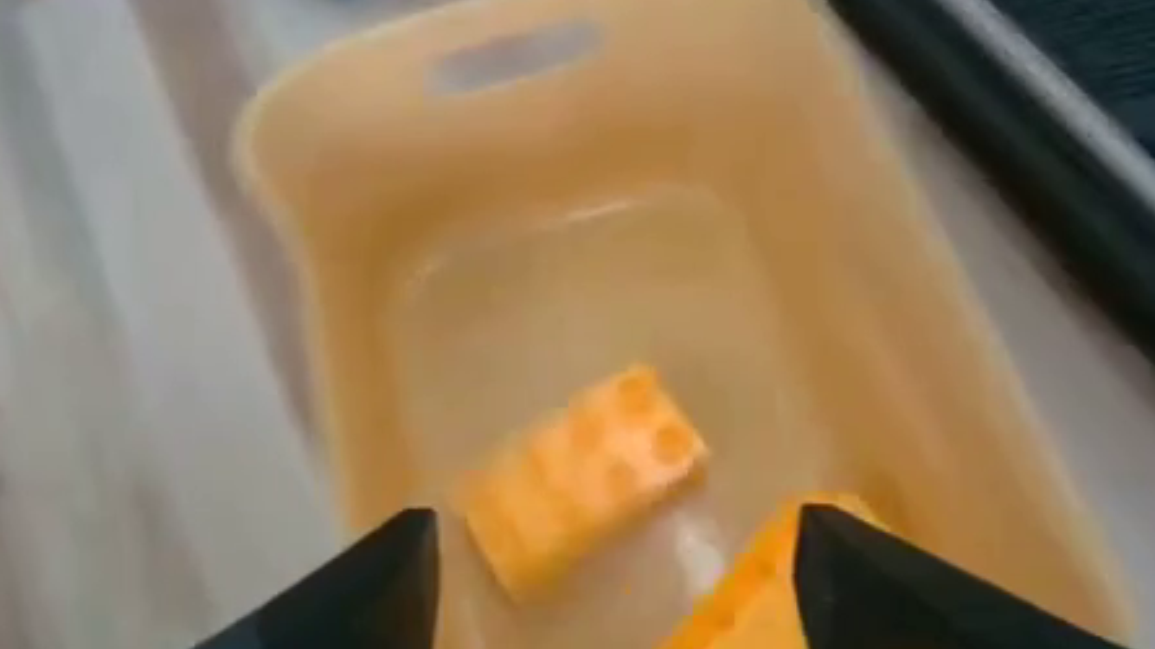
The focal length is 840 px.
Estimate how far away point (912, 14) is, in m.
0.276
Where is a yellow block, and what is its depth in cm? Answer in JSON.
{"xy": [587, 471], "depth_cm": 22.0}
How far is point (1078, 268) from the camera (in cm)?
24.3
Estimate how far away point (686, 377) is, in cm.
24.6
